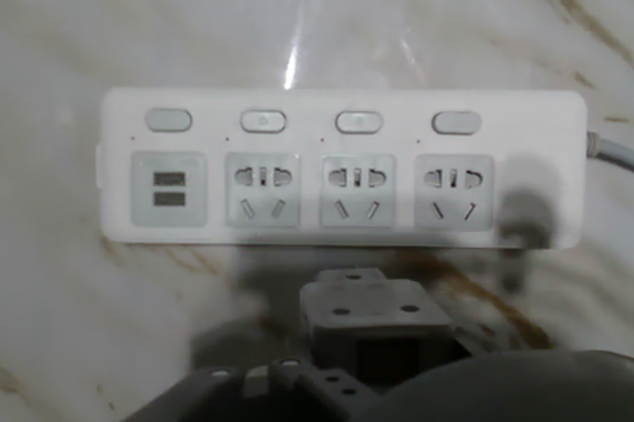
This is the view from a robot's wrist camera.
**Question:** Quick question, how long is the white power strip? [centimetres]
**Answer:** 21.1 cm

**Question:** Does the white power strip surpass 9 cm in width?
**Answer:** no

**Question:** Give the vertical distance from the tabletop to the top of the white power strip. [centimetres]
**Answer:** 3.5 cm

